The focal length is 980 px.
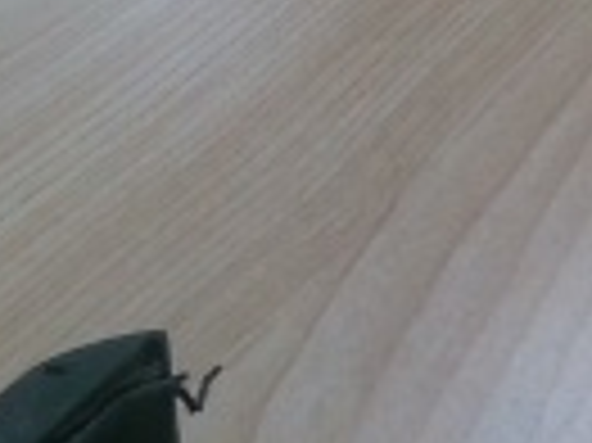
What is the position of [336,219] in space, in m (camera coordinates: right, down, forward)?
(0.007, 0.000, 0.166)

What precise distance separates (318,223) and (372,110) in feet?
0.08

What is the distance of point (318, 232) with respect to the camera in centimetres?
16.5

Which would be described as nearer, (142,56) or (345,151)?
(345,151)

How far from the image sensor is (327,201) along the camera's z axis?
0.554ft

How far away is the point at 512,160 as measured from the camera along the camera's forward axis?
166 millimetres

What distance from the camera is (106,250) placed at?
0.563ft

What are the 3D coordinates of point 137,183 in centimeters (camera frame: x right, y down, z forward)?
(-2.6, -0.6, 17.9)

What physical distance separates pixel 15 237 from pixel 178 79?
41 mm

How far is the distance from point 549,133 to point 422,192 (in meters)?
0.03

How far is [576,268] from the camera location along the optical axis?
5.95 inches

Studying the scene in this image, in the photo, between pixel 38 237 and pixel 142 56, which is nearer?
pixel 38 237

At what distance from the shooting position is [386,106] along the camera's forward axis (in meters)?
0.18

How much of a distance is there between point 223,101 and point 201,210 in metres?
0.02

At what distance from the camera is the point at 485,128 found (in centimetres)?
17.1

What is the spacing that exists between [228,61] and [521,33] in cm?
5.5

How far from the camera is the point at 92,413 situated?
8.2 cm

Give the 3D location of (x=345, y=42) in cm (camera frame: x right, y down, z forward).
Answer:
(1.0, -3.3, 18.9)

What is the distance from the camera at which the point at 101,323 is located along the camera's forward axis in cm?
16.4

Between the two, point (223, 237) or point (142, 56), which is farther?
point (142, 56)
